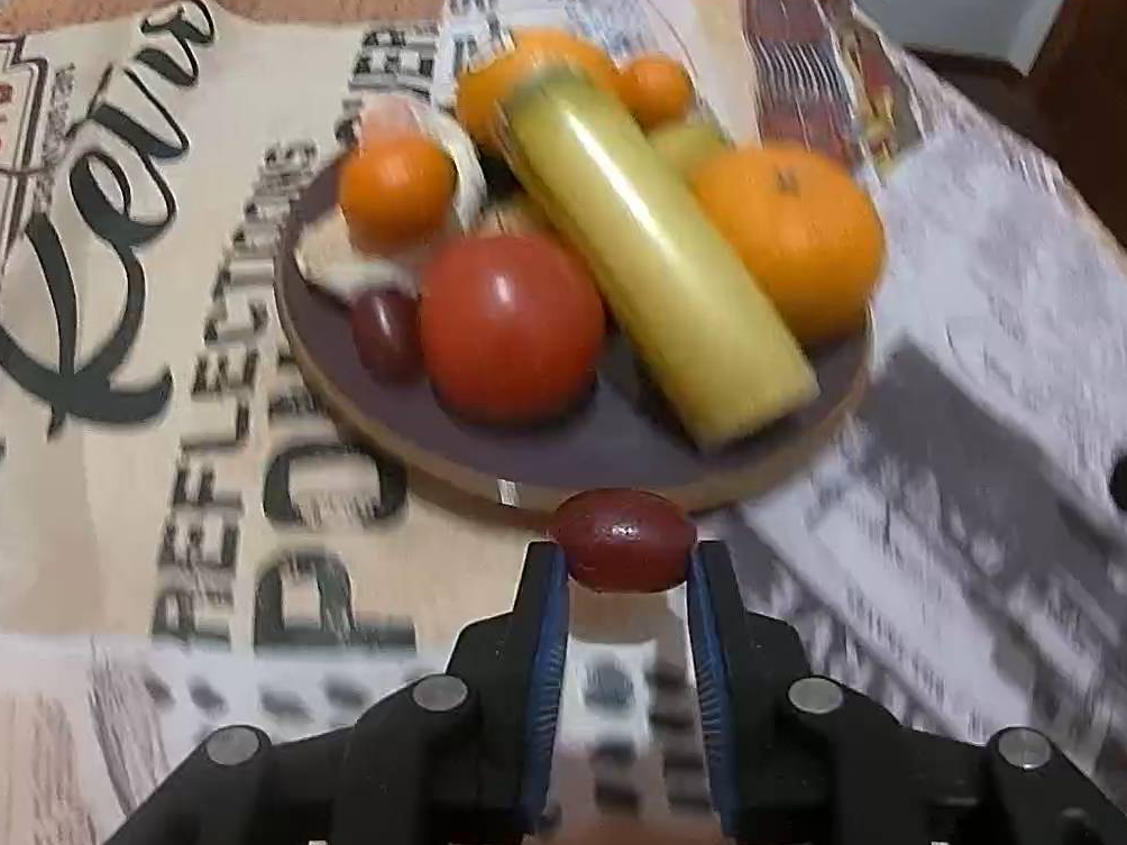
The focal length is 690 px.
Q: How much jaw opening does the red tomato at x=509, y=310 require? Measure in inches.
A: 1.8 inches.
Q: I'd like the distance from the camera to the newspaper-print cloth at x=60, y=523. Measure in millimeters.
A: 143 millimeters.
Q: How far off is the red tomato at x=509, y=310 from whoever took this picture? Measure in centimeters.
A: 15.7 centimeters.
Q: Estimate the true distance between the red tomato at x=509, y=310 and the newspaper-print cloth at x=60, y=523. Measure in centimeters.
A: 14.6 centimeters.
